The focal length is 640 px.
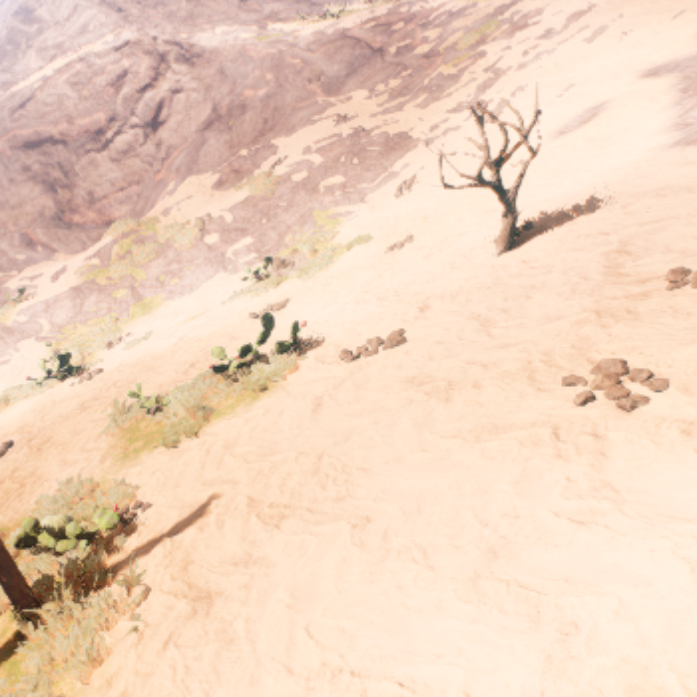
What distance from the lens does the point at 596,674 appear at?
8.08 ft

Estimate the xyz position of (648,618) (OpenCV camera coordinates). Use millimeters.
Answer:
(1142, 1064, 2665)

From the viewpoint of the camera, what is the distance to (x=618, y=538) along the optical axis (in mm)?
3121

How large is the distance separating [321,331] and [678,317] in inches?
180

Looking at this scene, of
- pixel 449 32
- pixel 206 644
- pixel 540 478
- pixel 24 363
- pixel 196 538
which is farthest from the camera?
pixel 449 32

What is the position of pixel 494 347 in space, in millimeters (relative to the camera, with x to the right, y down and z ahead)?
(1248, 11, 6009)

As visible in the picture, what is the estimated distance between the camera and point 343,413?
578 centimetres

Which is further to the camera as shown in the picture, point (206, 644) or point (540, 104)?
point (540, 104)

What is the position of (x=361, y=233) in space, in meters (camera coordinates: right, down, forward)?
(0.18, -2.61, 15.20)

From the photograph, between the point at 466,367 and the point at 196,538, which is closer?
the point at 196,538

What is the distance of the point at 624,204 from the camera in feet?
30.1

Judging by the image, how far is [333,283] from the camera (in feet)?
38.3

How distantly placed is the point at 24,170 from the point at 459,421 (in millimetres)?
24924

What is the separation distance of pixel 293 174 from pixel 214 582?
53.0 ft

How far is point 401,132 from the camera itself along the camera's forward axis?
738 inches

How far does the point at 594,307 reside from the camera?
19.8 ft

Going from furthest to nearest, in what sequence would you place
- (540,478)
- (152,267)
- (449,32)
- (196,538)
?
(449,32) > (152,267) > (196,538) > (540,478)

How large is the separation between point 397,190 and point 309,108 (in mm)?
7644

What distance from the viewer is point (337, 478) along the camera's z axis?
15.0 feet

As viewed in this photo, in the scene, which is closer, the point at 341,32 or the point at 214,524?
the point at 214,524

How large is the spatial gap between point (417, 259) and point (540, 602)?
8357 millimetres

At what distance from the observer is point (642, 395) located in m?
4.23

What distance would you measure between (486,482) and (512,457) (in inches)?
10.1
